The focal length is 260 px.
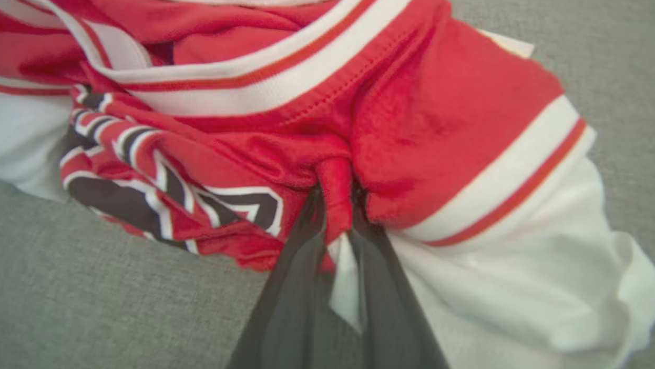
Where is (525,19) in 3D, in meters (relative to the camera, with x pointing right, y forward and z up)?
(0.104, 0.124, 0.086)

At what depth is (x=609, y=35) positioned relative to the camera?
0.12 metres

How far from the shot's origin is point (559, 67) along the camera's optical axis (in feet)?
0.37

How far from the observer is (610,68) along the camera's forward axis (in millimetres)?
111

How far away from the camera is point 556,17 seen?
12.5 cm

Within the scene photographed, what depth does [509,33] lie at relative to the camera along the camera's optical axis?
0.12 metres

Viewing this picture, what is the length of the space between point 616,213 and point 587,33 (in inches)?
3.96

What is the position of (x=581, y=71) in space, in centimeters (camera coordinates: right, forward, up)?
(11.9, 11.0, 5.3)

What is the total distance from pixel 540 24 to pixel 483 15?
1.18 inches

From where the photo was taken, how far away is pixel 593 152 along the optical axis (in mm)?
95

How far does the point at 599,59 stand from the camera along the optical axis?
11.3 cm

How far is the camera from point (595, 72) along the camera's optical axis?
110mm

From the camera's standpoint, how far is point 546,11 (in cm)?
12.6

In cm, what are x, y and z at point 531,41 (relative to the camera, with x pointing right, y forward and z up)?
(10.1, 11.8, 7.0)
